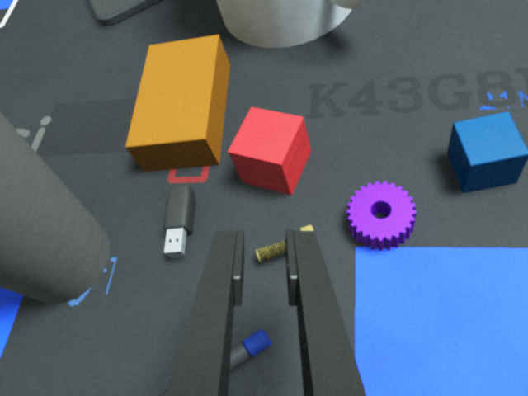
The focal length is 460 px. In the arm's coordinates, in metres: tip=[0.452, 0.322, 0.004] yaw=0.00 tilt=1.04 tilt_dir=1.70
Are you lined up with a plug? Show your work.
Plug: pixel (178, 219)
Going straight down, the gripper lands at: (296, 304)
Error right in the picture ≈ -0.052 m
Error up in the picture ≈ 0.041 m
Picture right, in the arm's axes = (cos(yaw), sin(yaw)) = (cos(0.00), sin(0.00)) = (1.000, 0.000)
Picture up, in the arm's axes = (-sin(yaw), cos(yaw)) = (0.000, 1.000)
Move = error right × picture right + error up × picture up = -0.052 × (1.000, 0.000) + 0.041 × (0.000, 1.000) = (-0.052, 0.041) m
Target = tip + move = (0.452, 0.322) + (-0.052, 0.041) = (0.400, 0.363) m
Length of the move = √((-0.052)² + 0.041²) = 0.066 m
Lined up (within 0.02 m)? 0.066 ≥ 0.02, so no
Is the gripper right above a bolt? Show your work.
Bolt: pixel (276, 248)
Going straight down, the gripper lands at: (296, 304)
Error right in the picture ≈ -0.006 m
Error up in the picture ≈ 0.023 m
Picture right, in the arm's axes = (cos(yaw), sin(yaw)) = (cos(0.00), sin(0.00)) = (1.000, 0.000)
Picture up, in the arm's axes = (-sin(yaw), cos(yaw)) = (0.000, 1.000)
Move = error right × picture right + error up × picture up = -0.006 × (1.000, 0.000) + 0.023 × (0.000, 1.000) = (-0.006, 0.023) m
Target = tip + move = (0.452, 0.322) + (-0.006, 0.023) = (0.446, 0.345) m
Length of the move = √((-0.006)² + 0.023²) = 0.024 m
Lined up (within 0.02 m)? 0.024 ≥ 0.02, so no
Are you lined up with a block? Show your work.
Block: pixel (487, 152)
Going straight down, the gripper lands at: (296, 304)
Error right in the picture ≈ 0.083 m
Error up in the picture ≈ 0.050 m
Picture right, in the arm's axes = (cos(yaw), sin(yaw)) = (cos(0.00), sin(0.00)) = (1.000, 0.000)
Picture up, in the arm's axes = (-sin(yaw), cos(yaw)) = (0.000, 1.000)
Move = error right × picture right + error up × picture up = 0.083 × (1.000, 0.000) + 0.050 × (0.000, 1.000) = (0.083, 0.050) m
Target = tip + move = (0.452, 0.322) + (0.083, 0.050) = (0.535, 0.372) m
Length of the move = √(0.083² + 0.050²) = 0.097 m
Lined up (within 0.02 m)? 0.097 ≥ 0.02, so no
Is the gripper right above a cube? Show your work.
Cube: pixel (271, 150)
Going straight down, the gripper lands at: (296, 304)
Error right in the picture ≈ -0.005 m
Error up in the picture ≈ 0.062 m
Picture right, in the arm's axes = (cos(yaw), sin(yaw)) = (cos(0.00), sin(0.00)) = (1.000, 0.000)
Picture up, in the arm's axes = (-sin(yaw), cos(yaw)) = (0.000, 1.000)
Move = error right × picture right + error up × picture up = -0.005 × (1.000, 0.000) + 0.062 × (0.000, 1.000) = (-0.005, 0.062) m
Target = tip + move = (0.452, 0.322) + (-0.005, 0.062) = (0.447, 0.384) m
Length of the move = √((-0.005)² + 0.062²) = 0.062 m
Lined up (within 0.02 m)? 0.062 ≥ 0.02, so no
